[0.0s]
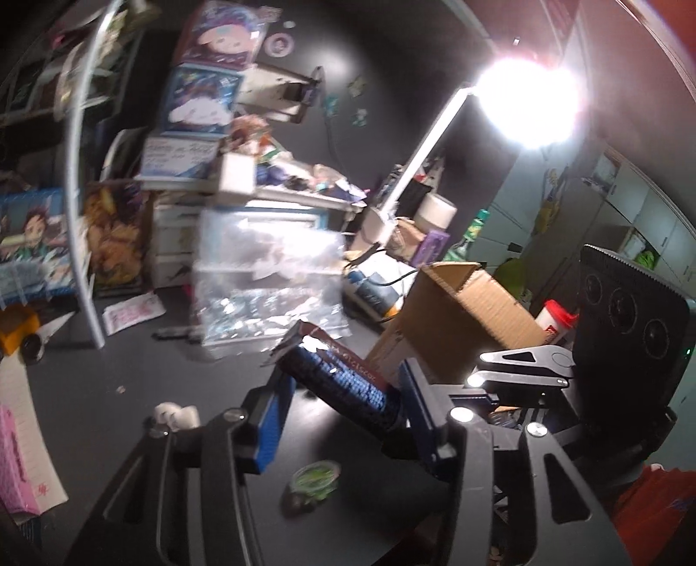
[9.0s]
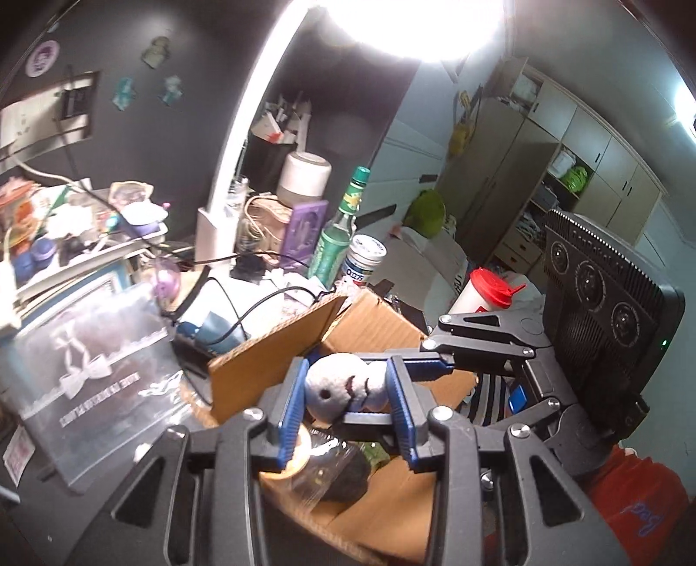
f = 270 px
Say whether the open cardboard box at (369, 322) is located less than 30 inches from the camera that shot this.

Yes

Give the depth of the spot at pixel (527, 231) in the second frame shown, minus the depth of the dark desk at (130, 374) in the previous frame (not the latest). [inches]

78.6 inches

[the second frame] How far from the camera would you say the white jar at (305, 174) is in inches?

17.3 inches

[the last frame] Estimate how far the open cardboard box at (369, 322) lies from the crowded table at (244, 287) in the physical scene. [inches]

6.8 inches

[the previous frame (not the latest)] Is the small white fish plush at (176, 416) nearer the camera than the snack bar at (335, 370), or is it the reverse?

The snack bar

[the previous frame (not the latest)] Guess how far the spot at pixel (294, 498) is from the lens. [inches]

7.6 inches

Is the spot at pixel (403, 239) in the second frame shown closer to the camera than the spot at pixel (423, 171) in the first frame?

No

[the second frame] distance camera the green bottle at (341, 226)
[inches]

16.1 inches

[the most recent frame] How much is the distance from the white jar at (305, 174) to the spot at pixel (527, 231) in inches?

103.3 inches

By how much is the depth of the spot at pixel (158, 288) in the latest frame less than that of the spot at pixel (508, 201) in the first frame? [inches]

27.8 inches

